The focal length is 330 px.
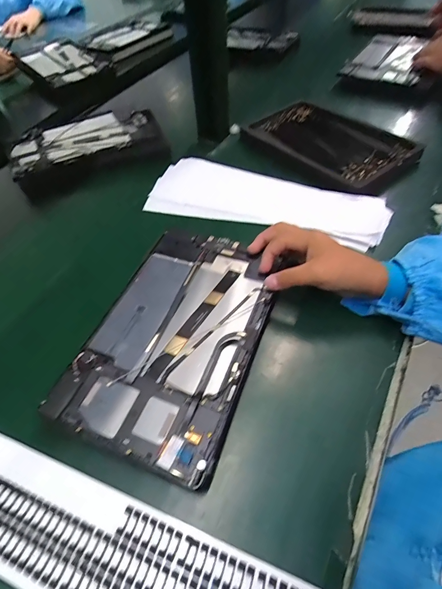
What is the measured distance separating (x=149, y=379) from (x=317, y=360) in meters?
0.164

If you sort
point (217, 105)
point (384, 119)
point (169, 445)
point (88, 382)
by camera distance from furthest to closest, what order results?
point (384, 119)
point (217, 105)
point (88, 382)
point (169, 445)

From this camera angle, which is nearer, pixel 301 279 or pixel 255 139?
pixel 301 279

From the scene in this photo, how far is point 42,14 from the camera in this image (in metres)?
1.070

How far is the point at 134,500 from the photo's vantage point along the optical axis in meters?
0.257

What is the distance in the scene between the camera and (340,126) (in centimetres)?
55.7

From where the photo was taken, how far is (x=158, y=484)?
26.4 cm

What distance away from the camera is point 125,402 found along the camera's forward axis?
278 millimetres

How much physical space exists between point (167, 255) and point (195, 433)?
0.199m

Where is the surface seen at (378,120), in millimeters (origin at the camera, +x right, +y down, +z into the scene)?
(347, -384, 736)

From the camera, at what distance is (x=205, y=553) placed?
23.5cm

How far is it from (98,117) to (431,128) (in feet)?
2.106

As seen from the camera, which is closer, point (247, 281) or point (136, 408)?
point (136, 408)

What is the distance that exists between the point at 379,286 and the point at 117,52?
2.883ft

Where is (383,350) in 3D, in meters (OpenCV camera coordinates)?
(0.157, 0.054, 0.323)

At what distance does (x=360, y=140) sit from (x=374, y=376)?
417 mm

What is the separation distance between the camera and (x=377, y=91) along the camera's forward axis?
661 millimetres

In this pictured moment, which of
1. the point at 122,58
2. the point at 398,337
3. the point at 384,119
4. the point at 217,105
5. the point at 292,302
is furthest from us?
the point at 122,58

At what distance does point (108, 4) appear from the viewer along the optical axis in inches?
51.59

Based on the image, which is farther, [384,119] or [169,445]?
[384,119]

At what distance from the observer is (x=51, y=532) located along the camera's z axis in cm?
24.7

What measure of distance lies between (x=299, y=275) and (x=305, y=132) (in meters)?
0.362

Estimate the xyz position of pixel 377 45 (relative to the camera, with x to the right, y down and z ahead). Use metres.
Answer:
(0.386, -0.615, 0.824)
